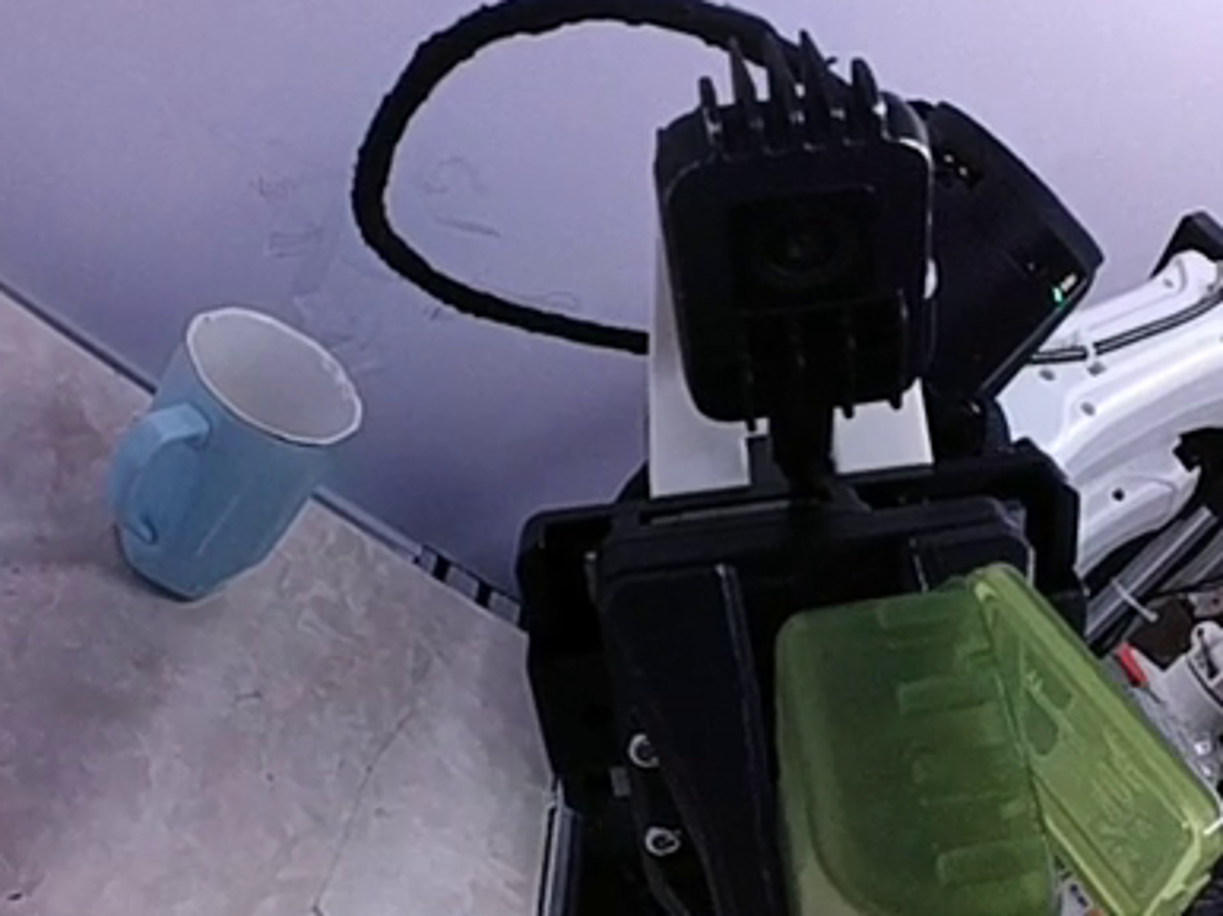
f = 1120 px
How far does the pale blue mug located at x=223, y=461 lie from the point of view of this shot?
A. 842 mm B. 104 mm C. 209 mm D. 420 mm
D. 420 mm
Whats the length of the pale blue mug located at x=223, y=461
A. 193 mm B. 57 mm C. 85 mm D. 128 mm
D. 128 mm
